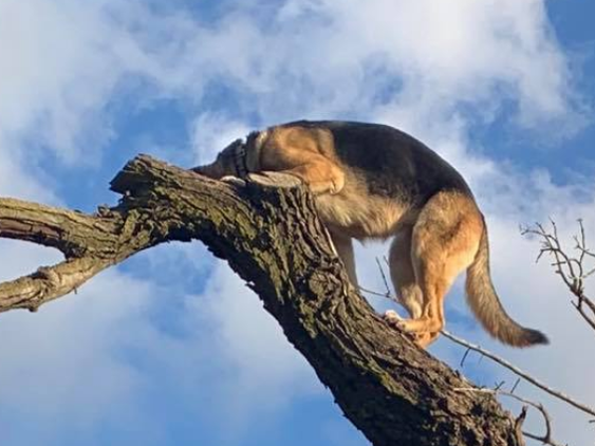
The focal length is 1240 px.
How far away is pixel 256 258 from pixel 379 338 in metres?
0.67

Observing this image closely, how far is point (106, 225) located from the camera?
18.5ft

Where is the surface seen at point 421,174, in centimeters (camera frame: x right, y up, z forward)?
(75, 29, 763)

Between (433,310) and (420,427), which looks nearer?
(420,427)

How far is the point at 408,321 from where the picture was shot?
696cm

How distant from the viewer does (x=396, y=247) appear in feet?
25.2

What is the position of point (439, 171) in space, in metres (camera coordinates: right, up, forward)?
(0.87, 0.31, 7.65)

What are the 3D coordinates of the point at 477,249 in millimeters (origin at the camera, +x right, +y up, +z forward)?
(1110, -167, 7727)

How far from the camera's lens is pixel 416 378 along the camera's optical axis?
5347mm

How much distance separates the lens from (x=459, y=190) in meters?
7.64

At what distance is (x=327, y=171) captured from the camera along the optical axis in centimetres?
755

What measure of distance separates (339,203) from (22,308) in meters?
2.85

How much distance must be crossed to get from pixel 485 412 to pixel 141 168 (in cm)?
193

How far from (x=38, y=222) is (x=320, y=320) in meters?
1.32

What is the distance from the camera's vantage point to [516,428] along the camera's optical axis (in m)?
5.39

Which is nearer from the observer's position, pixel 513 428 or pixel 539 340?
pixel 513 428

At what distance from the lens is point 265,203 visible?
224 inches

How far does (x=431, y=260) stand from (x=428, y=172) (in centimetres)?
61

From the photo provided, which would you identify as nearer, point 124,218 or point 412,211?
point 124,218

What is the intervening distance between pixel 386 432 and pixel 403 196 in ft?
8.09

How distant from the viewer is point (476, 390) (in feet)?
17.5
